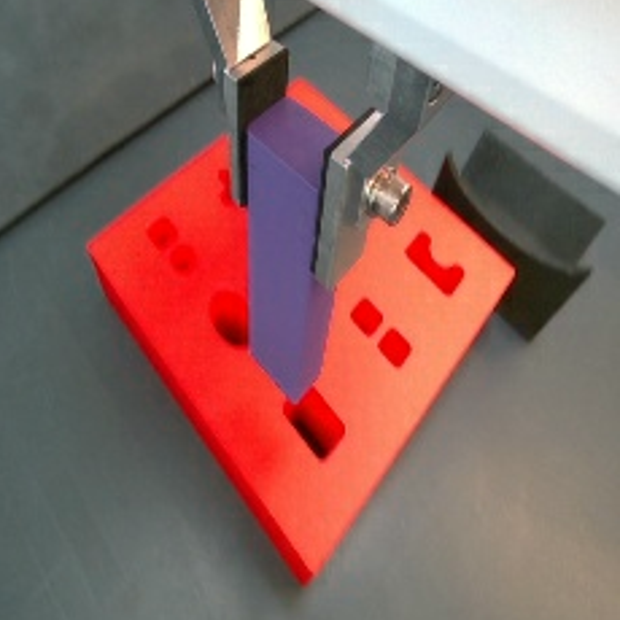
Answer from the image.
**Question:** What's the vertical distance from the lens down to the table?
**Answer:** 29.6cm

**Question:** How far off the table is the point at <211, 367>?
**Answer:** 4.9cm

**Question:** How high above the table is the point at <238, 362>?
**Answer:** 4.9cm

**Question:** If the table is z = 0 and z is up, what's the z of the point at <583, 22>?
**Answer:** 26.3cm

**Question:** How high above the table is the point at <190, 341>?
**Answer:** 4.9cm

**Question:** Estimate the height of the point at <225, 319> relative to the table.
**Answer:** 2.6cm

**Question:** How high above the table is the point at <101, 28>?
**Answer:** 6.5cm

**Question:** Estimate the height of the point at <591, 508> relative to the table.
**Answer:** 0.0cm

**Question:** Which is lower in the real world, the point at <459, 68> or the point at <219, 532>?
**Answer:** the point at <219, 532>

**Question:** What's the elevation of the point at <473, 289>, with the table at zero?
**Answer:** 4.8cm

